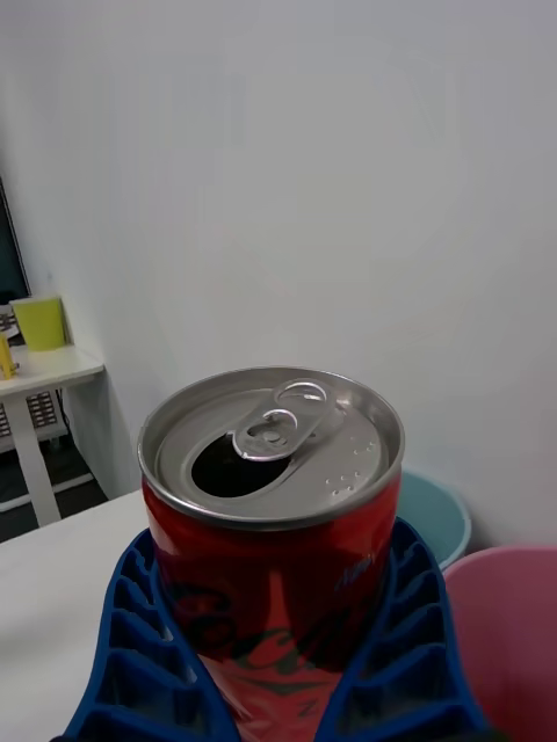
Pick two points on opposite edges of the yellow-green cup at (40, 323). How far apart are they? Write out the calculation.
True span ≈ 22.1 cm
Edges: (35, 299), (47, 350)
Apparent span = √((47 - 35)² + (350 - 299)²) = 52 px
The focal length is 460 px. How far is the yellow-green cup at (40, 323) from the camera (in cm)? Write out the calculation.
Depth = focal length · true span / apparent span = 460 · 22.1 / 52 = 195.5 cm
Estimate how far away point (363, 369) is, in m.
0.46
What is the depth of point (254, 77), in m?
0.49
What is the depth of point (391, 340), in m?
0.42
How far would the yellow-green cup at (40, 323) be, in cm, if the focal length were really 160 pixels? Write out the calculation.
Depth = focal length · true span / apparent span = 160 · 22.1 / 52 = 68.0 cm
